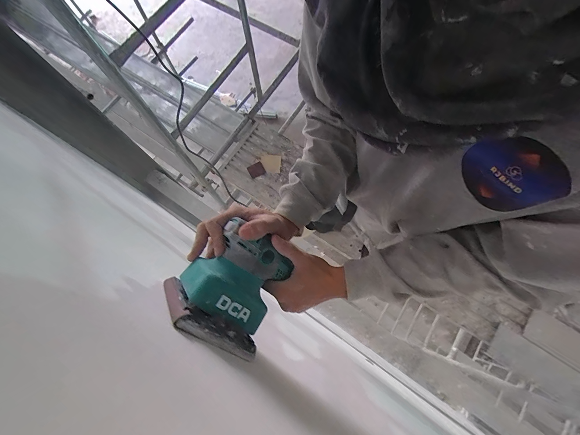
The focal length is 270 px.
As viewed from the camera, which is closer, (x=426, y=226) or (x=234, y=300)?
(x=234, y=300)

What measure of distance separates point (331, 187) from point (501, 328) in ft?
3.903

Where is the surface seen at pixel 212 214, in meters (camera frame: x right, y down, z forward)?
(-0.569, -0.020, 1.976)

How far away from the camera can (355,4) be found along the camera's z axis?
213 millimetres

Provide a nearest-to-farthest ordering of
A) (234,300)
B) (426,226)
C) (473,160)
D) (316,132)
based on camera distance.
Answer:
(473,160) < (234,300) < (426,226) < (316,132)

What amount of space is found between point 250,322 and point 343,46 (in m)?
0.297

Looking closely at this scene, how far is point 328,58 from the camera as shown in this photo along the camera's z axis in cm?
25.9

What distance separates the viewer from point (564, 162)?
0.177 meters

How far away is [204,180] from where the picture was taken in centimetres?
145.8

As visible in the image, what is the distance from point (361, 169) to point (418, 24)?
0.217m

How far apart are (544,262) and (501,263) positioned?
3.5cm

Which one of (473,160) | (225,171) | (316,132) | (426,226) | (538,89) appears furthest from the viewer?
(225,171)

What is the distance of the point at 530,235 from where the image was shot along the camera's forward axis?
0.864ft

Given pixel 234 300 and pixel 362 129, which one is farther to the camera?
pixel 234 300

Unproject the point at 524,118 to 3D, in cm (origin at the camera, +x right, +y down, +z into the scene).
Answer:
(13.3, -5.6, 15.4)

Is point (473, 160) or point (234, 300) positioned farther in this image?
point (234, 300)

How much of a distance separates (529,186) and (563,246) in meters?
0.094

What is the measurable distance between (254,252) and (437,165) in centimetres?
20.9

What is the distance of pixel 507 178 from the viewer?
21.1 cm

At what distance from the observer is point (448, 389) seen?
5.964 ft

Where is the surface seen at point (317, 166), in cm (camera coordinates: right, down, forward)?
(4.0, -7.4, 39.3)

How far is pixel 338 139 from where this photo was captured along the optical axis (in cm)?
39.2

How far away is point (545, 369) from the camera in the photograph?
43.43 inches
